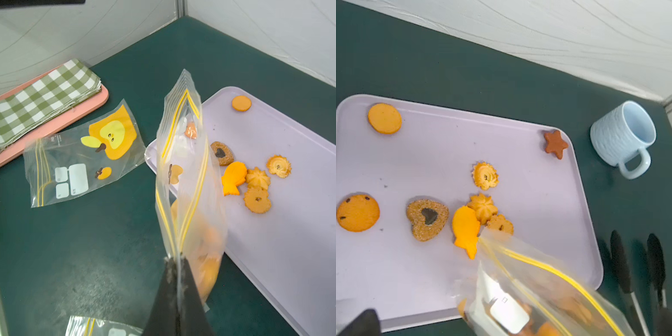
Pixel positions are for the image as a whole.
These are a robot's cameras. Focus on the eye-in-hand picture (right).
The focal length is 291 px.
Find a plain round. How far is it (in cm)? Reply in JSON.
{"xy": [385, 118], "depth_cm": 38.3}
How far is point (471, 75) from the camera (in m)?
0.50
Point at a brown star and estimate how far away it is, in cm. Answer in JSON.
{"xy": [555, 144], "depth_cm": 51.4}
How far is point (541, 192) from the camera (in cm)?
47.1
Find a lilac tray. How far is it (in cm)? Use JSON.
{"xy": [399, 274], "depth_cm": 32.5}
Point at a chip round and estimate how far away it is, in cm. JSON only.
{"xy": [356, 213], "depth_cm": 32.3}
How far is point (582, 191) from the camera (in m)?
0.51
